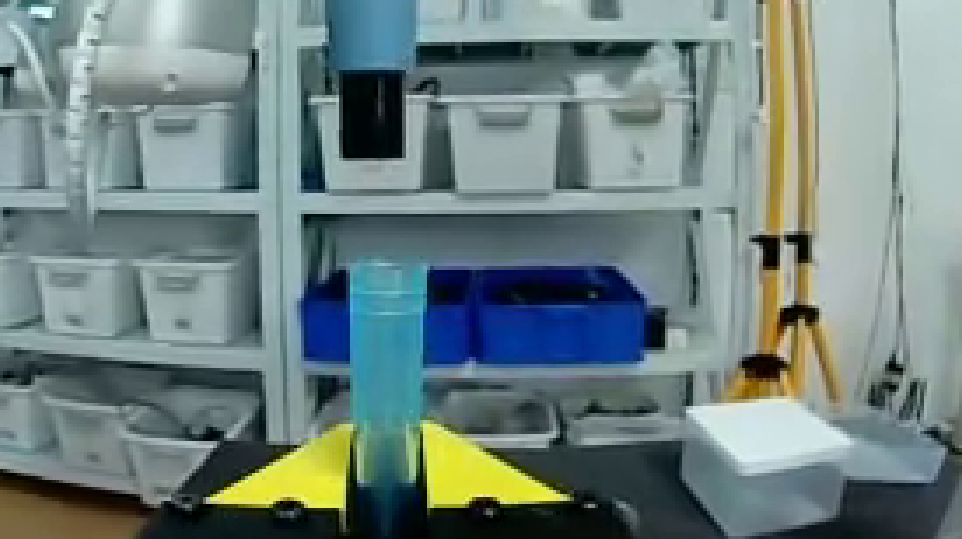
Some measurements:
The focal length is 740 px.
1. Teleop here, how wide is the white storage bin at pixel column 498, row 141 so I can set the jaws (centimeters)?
About 25.5 centimeters
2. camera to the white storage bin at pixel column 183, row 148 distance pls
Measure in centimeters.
About 191.4 centimeters
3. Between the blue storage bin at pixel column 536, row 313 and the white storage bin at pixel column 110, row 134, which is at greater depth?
The white storage bin
